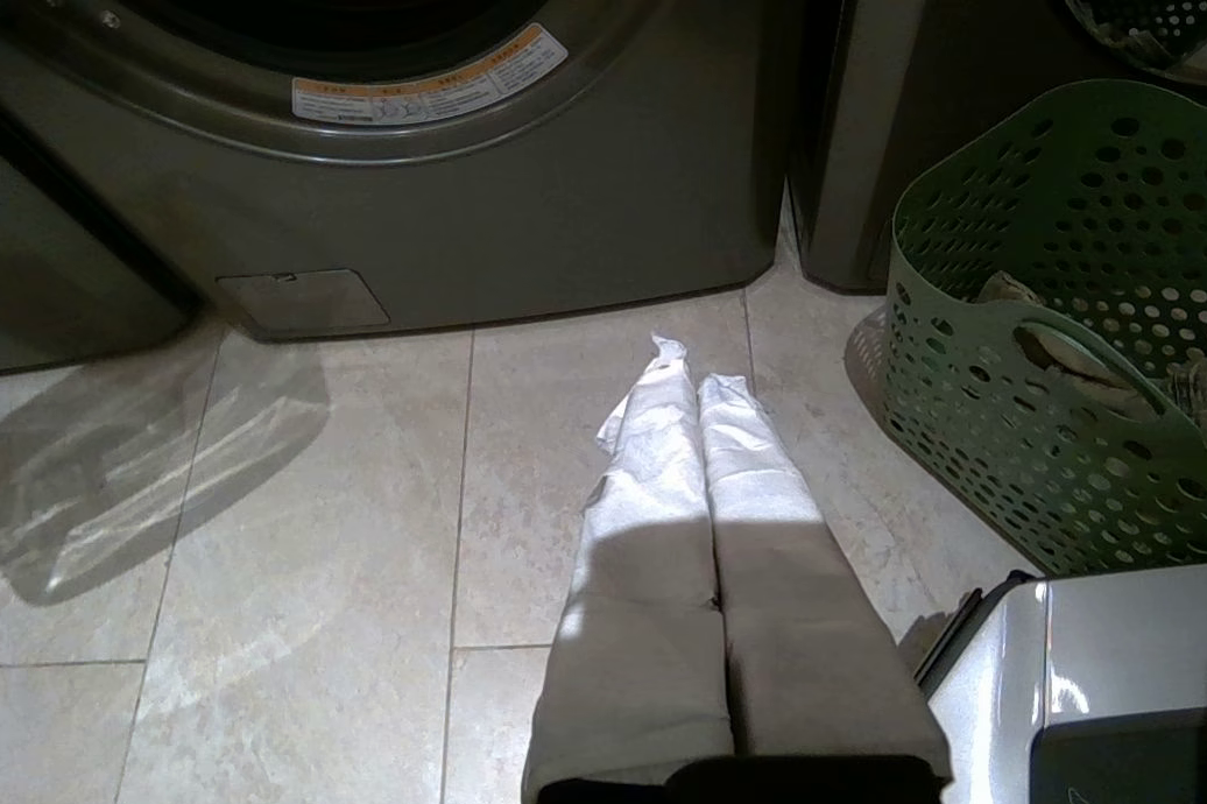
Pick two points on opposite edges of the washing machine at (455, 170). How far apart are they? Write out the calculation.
Actual span ≈ 64.5 cm
Opposite edges: (70, 170), (783, 170)
Span in the image = 783 - 70 = 713 px
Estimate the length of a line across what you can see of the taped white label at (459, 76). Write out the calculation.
Actual span ≈ 23.1 cm
Opposite edges: (297, 115), (566, 52)
Span in the image = √((566 - 297)² + (115 - 52)²) = 276 px
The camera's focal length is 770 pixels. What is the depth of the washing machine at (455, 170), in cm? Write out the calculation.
Distance = focal length · actual span / span in the image = 770 · 64.5 / 713 = 69.7 cm
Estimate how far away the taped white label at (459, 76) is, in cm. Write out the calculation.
Distance = focal length · actual span / span in the image = 770 · 23.1 / 276 = 64.4 cm
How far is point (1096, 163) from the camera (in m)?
0.655
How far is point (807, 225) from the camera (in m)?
0.837
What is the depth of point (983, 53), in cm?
58.9
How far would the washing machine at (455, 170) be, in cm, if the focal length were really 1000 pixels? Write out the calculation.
Distance = focal length · actual span / span in the image = 1000 · 64.5 / 713 = 90.5 cm
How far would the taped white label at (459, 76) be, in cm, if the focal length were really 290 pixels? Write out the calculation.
Distance = focal length · actual span / span in the image = 290 · 23.1 / 276 = 24.3 cm
